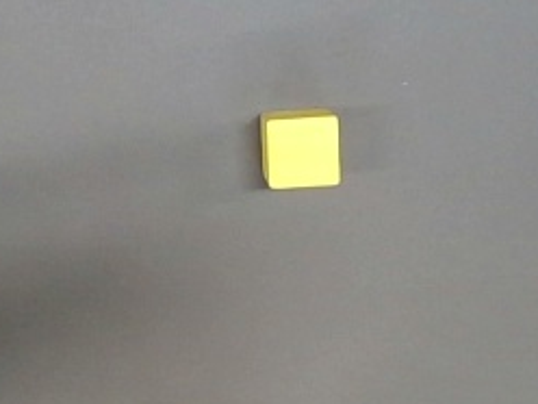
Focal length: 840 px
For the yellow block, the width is 0.056 meters.
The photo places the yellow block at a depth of 0.586 meters.
